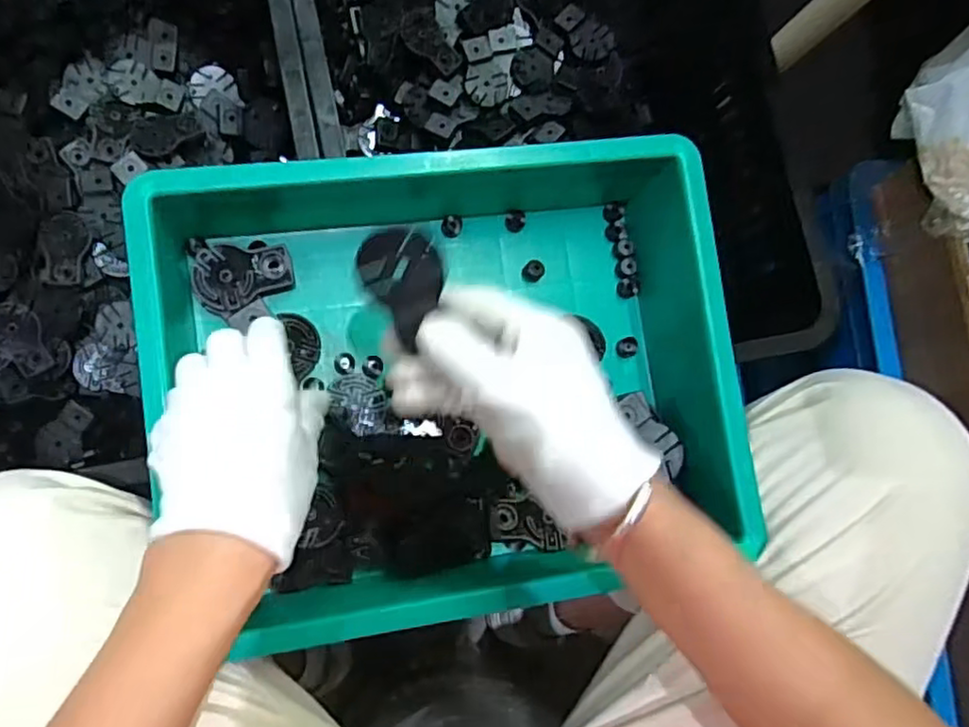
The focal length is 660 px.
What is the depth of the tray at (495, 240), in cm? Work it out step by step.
Edges: (144, 424), (729, 323)
True span ≈ 37.1 cm
Span in pixels = √((729 − 144)² + (424 − 323)²) = 594 px
Depth = focal length × true span ÷ span in pixels = 660 × 37.1 ÷ 594 = 41.2 cm
